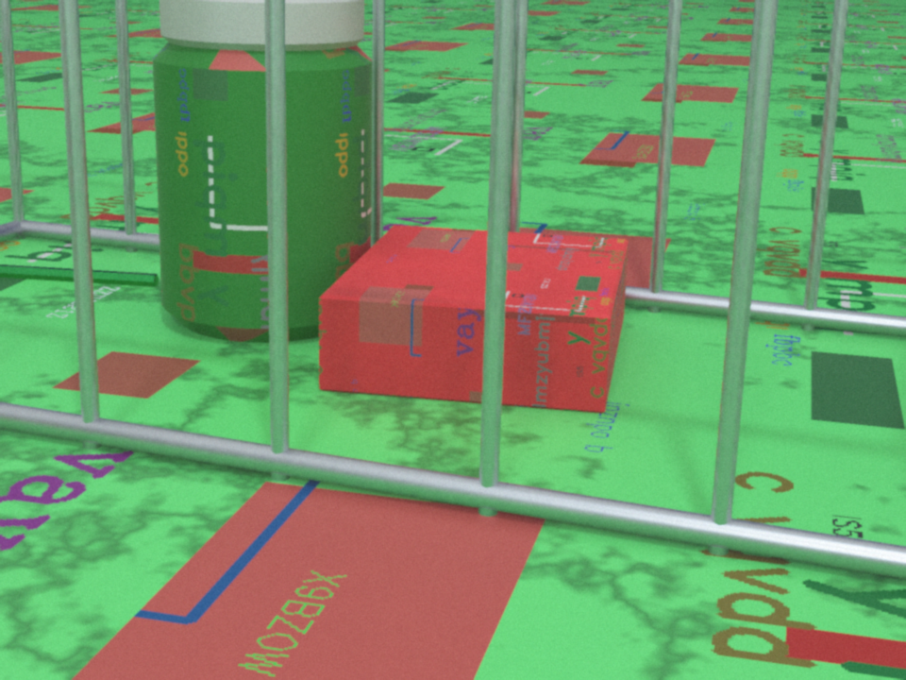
Prompt: Give me the direct distance from the spot at pixel (342, 86) to the spot at pixel (427, 229). Measure in centimetres.
Response: About 6.4 centimetres

Prompt: Can you estimate how far the jar located at (232, 161) is from the box located at (437, 314)? Measure in centimetres.
Response: About 7.8 centimetres

Prompt: What's the depth of the spot at pixel (739, 125) in this frame? Measure in centimetres.
Response: About 87.9 centimetres

Prompt: Say the depth of the box located at (437, 314). Measure in centimetres.
Response: About 35.6 centimetres

